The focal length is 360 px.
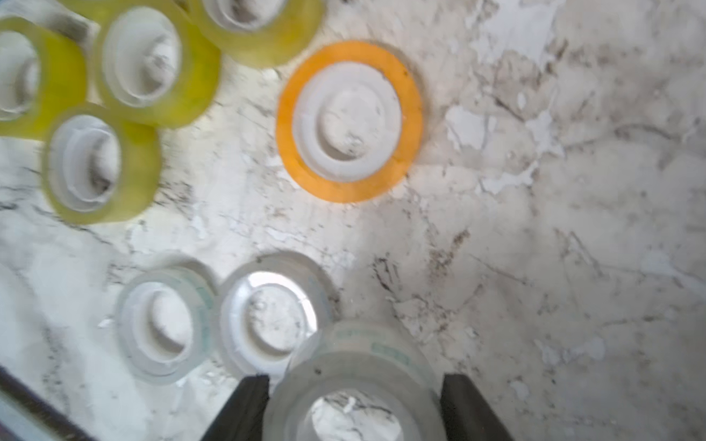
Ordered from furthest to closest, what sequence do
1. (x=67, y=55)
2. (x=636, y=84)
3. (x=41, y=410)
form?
(x=41, y=410)
(x=67, y=55)
(x=636, y=84)

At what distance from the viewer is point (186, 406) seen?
157 mm

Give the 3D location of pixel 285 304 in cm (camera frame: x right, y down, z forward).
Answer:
(-2.7, 3.0, 14.3)

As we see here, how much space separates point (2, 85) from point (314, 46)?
0.147m

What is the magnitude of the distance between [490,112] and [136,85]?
0.459 ft

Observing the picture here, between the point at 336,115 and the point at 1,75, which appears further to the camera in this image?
the point at 1,75

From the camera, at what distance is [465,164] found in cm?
12.7

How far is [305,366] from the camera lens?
0.080m

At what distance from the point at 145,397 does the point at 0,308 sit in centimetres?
8.9

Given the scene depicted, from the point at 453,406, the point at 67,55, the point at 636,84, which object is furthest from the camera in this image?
the point at 67,55

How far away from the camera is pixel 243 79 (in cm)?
14.3

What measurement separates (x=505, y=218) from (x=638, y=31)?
68 mm

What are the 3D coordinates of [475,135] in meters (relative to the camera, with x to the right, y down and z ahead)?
(0.042, -0.028, 0.125)

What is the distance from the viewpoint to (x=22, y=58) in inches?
6.20

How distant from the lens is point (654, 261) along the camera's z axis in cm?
11.7

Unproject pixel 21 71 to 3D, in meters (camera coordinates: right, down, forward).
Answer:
(-0.157, -0.066, 0.163)

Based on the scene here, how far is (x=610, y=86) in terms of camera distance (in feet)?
0.381

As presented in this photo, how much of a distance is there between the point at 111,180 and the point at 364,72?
12.2 centimetres

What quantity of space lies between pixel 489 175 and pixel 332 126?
59 mm

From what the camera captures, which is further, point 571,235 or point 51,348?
point 51,348

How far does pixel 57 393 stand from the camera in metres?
0.170

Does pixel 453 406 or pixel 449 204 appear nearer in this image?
pixel 453 406

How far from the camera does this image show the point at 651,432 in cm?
12.1
